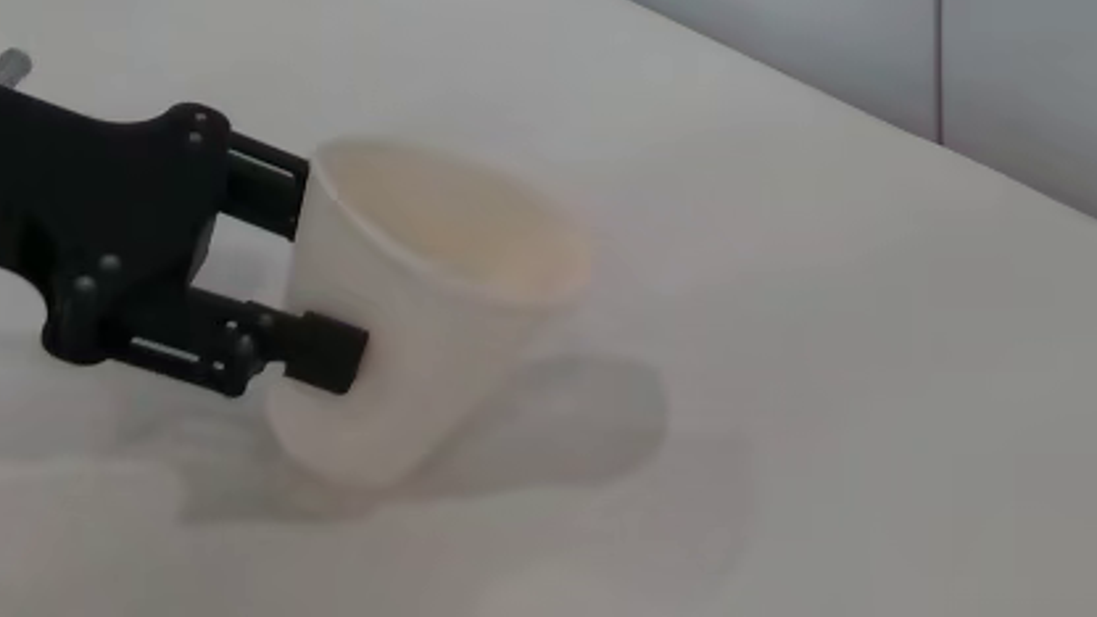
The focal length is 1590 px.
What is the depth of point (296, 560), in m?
0.431
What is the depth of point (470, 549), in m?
0.429
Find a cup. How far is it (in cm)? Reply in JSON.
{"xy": [394, 251], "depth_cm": 39.7}
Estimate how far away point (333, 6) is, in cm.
75.9
